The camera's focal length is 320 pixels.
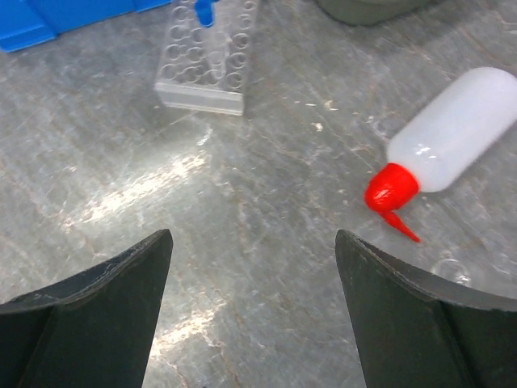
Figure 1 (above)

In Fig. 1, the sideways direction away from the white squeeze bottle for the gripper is left.
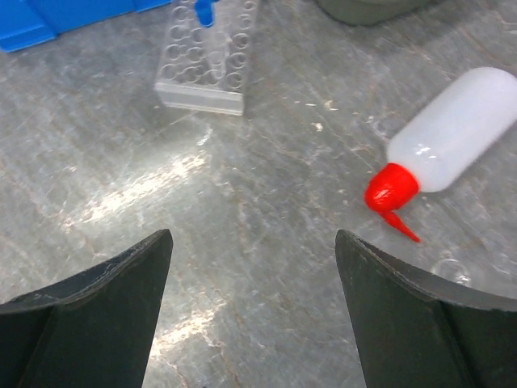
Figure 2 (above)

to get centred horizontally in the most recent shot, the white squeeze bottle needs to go left.
